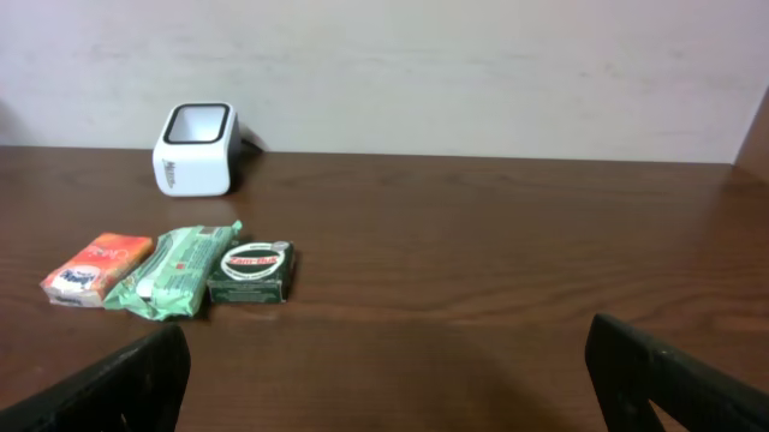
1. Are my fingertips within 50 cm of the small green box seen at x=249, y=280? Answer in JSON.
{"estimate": true}
